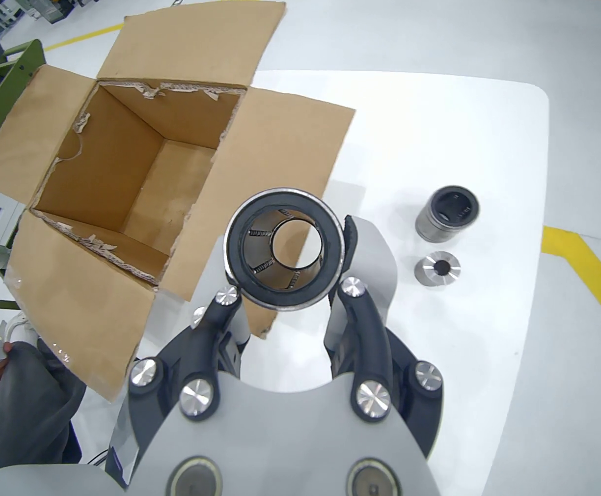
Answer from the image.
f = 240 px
what depth is the small disc near column 437, row 267 at Answer: 0.264 meters.
How far back from the lens is the box near column 135, row 149? Answer: 0.422 meters.
In terms of distance from the camera, by what margin does the point at column 380, row 99 exceed the point at column 154, row 275? Answer: 0.134 meters.
